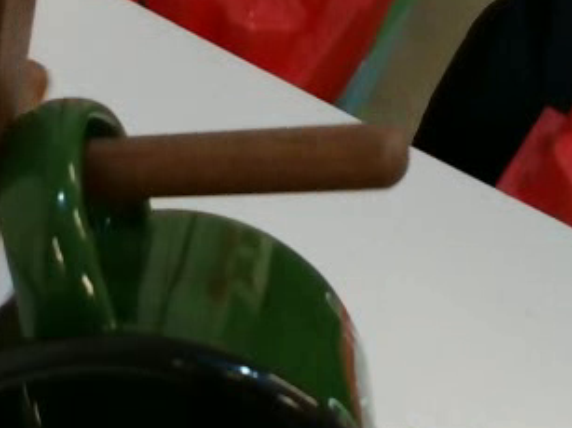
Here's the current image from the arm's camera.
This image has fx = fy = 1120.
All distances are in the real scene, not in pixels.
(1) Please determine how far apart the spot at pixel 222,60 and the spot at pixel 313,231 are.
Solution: 0.13 meters
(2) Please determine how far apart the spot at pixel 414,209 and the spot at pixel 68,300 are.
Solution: 0.49 meters
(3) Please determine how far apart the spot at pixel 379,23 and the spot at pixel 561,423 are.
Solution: 0.59 meters
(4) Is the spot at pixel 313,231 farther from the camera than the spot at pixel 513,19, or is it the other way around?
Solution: The spot at pixel 513,19
